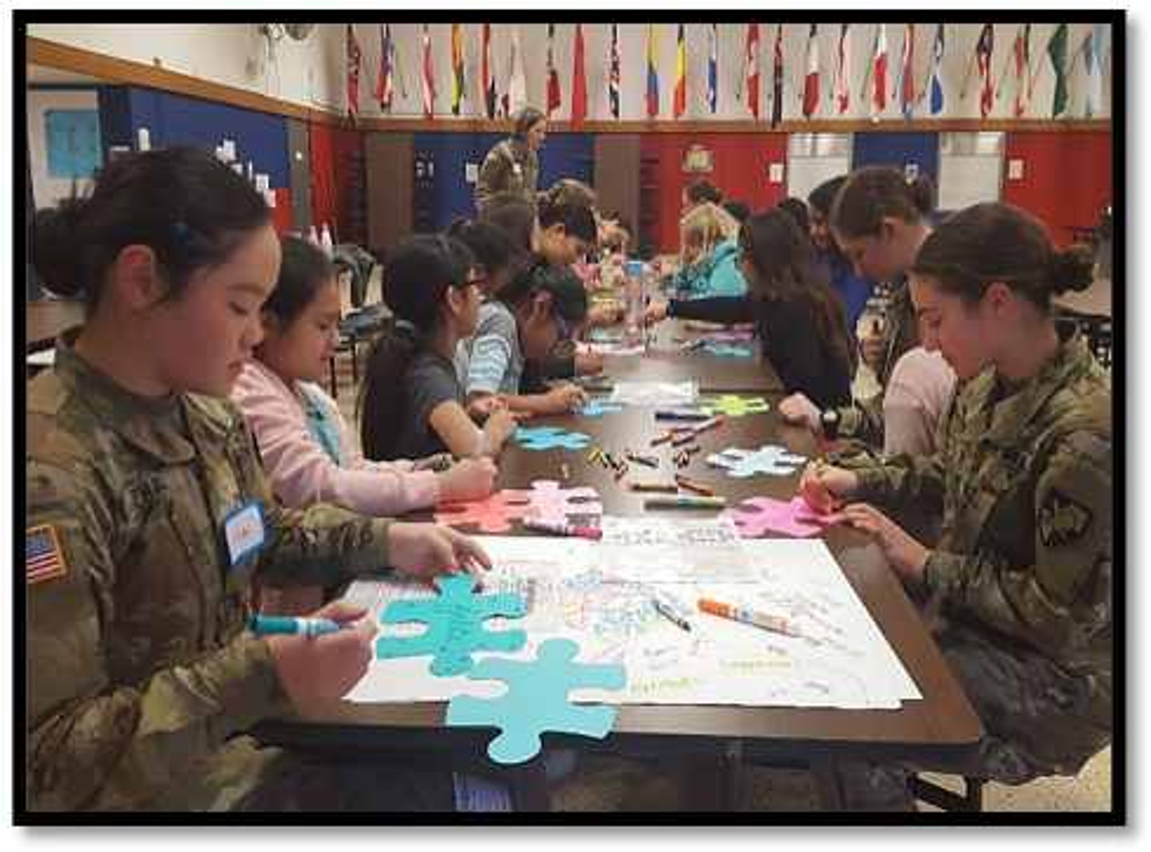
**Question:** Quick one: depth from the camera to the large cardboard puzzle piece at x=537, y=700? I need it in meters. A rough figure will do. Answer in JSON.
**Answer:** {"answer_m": 1.9}

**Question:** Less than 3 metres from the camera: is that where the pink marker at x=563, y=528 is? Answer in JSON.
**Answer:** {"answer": true}

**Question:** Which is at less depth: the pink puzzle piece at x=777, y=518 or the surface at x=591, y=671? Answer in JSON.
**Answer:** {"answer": "surface at x=591, y=671"}

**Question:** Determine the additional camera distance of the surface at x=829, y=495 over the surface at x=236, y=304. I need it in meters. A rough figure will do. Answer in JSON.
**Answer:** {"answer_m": 0.9}

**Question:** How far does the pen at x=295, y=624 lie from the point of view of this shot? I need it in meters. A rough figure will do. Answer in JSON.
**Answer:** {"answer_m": 1.8}

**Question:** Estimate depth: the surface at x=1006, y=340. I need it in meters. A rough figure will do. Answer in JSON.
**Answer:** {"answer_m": 2.3}

